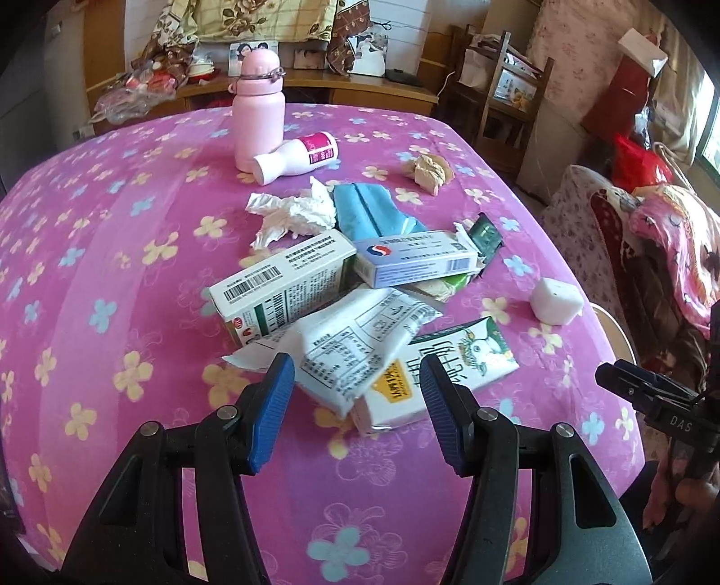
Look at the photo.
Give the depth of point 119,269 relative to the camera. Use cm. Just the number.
20.7

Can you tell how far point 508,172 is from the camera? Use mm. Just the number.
1287

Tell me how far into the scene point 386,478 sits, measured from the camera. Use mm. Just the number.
150

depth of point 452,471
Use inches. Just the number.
6.2

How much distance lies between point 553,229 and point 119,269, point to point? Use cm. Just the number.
120.7

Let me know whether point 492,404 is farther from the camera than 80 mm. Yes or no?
Yes

